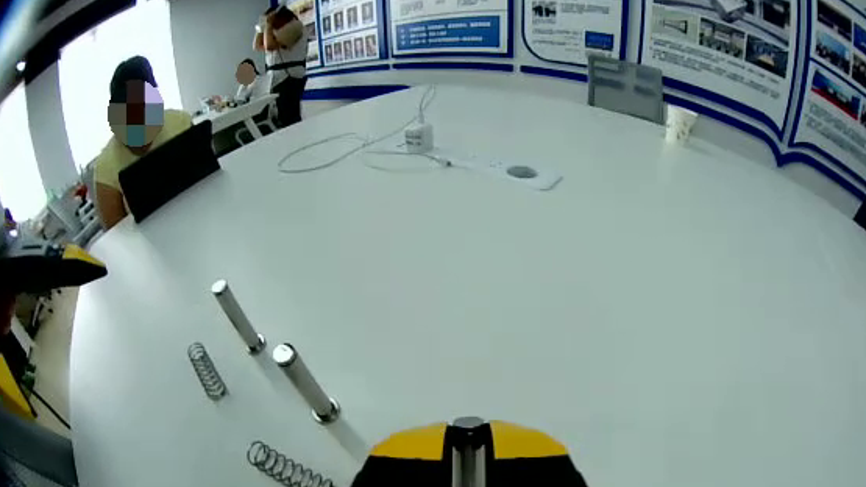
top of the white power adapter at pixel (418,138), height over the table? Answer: Its top is 4.1 cm up.
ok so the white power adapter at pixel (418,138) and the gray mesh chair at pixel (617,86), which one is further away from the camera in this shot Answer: Looks like the gray mesh chair.
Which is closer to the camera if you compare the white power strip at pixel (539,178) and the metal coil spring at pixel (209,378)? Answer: The metal coil spring is closer.
